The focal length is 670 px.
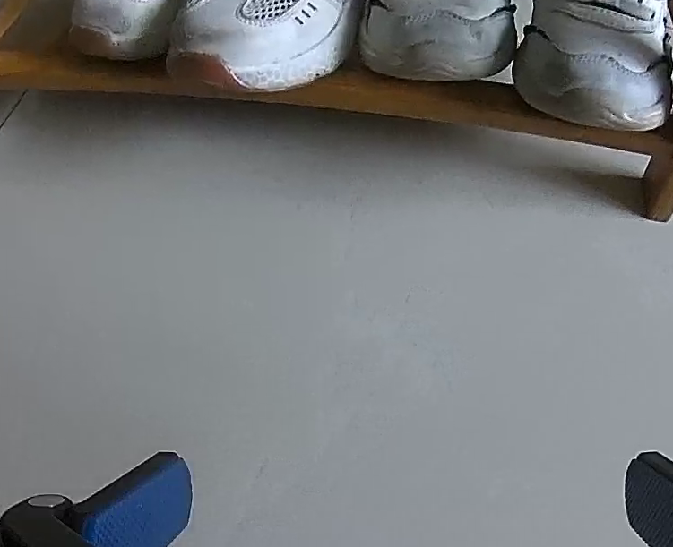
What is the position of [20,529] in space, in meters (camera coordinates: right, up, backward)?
(-0.044, -0.034, -0.080)

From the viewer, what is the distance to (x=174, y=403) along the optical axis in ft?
0.886

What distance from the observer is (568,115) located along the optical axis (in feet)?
0.839

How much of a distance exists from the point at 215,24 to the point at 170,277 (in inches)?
4.54

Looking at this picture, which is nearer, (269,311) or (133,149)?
(269,311)

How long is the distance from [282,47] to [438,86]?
0.072 m

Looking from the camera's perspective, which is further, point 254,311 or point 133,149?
point 133,149

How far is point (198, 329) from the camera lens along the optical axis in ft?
0.948

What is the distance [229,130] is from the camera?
13.92 inches

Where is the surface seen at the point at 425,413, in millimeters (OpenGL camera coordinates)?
(35, -56, -262)

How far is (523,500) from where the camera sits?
24.0 cm

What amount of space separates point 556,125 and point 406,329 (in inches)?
4.39

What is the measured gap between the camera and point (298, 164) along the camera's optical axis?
0.337 meters

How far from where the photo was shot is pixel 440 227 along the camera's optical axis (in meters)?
0.312

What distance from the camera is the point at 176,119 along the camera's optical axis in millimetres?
361

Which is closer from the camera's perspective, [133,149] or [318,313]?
[318,313]

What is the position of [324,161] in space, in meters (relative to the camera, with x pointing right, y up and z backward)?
(-0.006, 0.057, -0.338)

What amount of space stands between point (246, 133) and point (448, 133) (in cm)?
10.7

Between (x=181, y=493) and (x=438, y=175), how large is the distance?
0.778 feet

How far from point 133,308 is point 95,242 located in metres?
0.046

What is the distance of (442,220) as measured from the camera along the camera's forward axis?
1.029ft
